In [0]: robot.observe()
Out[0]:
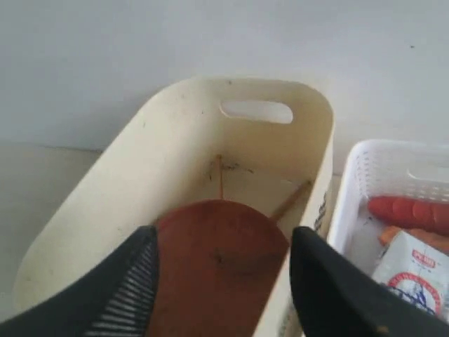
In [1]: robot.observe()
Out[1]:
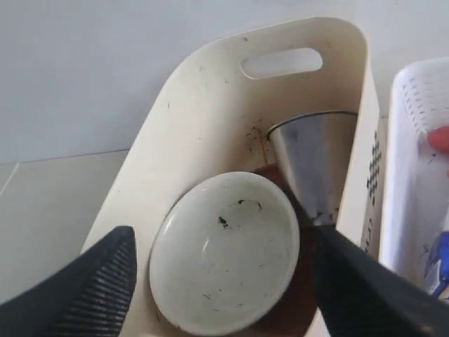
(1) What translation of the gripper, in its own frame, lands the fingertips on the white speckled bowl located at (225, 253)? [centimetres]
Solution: right by 0.4, down by 11.7 and forward by 15.7
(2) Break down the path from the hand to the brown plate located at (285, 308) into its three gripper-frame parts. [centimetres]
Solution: right by 4.7, down by 12.1 and forward by 9.6
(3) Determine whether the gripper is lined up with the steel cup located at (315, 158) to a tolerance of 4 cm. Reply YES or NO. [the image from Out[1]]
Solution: NO
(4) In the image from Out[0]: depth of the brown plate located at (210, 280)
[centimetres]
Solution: 30.5
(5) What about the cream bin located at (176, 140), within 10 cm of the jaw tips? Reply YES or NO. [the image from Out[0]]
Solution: NO
